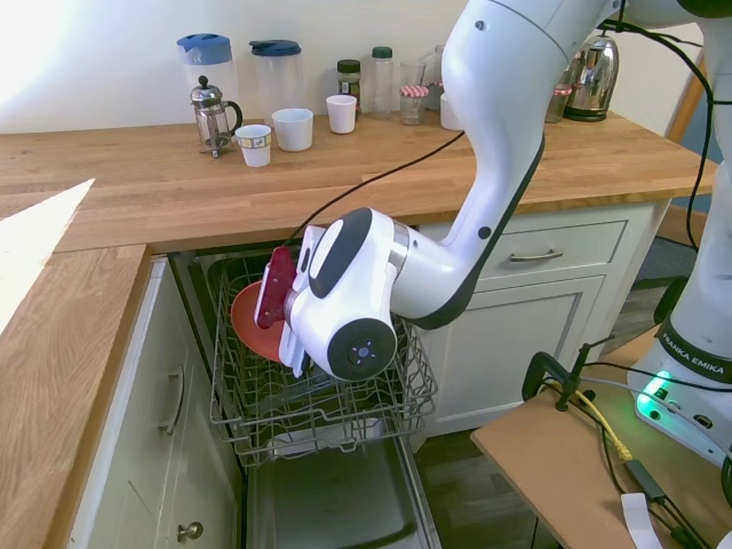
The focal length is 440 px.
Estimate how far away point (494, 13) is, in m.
0.354
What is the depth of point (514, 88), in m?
0.370
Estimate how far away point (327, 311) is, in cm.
43.7
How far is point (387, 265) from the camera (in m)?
0.445
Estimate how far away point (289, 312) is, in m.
0.526
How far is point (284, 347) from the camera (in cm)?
61.4
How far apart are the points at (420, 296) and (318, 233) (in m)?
0.182
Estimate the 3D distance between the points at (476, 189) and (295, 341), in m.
0.298
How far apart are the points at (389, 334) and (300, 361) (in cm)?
20.1
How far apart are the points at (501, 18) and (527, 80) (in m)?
0.053
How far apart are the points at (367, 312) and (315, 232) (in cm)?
20.3
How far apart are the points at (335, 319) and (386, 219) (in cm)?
12.3
